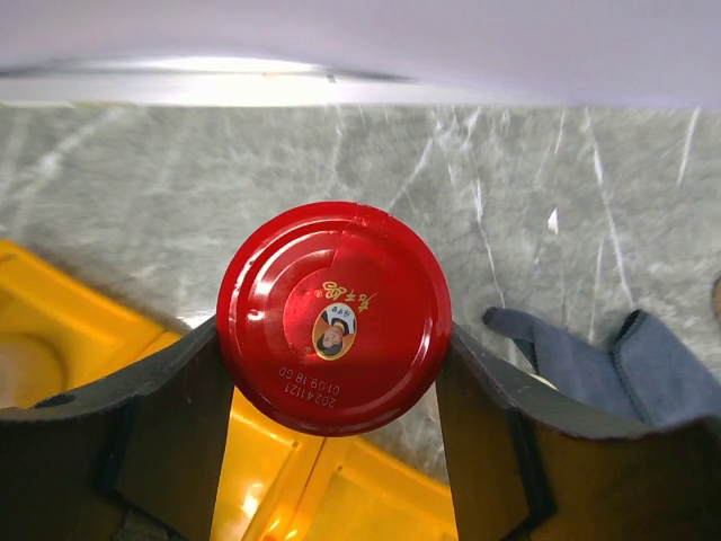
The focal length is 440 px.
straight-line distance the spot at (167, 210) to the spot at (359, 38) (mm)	182
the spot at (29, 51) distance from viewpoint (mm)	315
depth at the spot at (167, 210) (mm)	312
